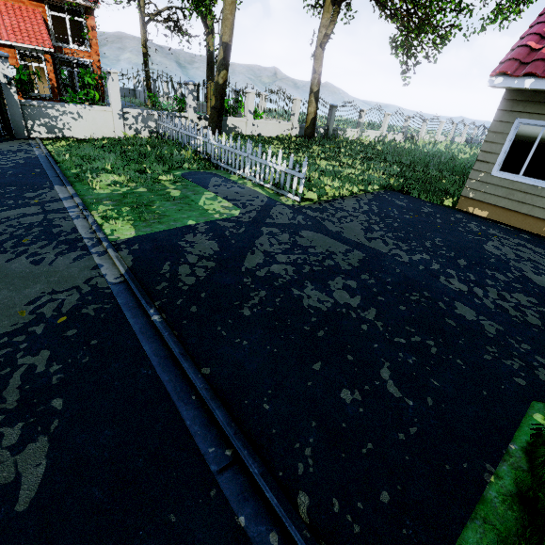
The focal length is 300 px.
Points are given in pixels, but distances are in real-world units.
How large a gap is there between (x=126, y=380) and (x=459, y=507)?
281 cm

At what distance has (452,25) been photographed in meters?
12.7

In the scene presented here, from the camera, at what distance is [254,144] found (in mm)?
13710

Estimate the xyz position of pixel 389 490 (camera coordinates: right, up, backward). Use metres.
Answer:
(0.85, -1.57, -2.22)

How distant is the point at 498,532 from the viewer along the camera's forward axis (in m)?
2.06

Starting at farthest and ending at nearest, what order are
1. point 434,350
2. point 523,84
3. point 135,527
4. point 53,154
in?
point 53,154, point 523,84, point 434,350, point 135,527

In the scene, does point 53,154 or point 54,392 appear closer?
point 54,392

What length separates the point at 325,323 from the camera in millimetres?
3678

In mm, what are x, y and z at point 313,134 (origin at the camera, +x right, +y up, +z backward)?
(2315, 7716, -16437)

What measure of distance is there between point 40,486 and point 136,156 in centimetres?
984

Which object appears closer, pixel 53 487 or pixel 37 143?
pixel 53 487

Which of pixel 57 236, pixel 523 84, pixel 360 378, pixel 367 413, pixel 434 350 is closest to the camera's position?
pixel 367 413

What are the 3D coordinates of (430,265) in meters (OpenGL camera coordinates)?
(2.81, 0.13, -5.30)

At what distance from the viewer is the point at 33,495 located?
200cm

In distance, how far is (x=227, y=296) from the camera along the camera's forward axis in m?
3.98

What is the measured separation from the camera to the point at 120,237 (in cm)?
518

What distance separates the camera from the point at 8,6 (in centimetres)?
1757

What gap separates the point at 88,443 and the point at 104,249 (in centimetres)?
324

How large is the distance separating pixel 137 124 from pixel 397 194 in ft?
36.8

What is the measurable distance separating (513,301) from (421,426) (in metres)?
3.18

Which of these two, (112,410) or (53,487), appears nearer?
(53,487)

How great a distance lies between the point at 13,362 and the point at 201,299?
1873mm

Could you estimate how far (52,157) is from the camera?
922cm
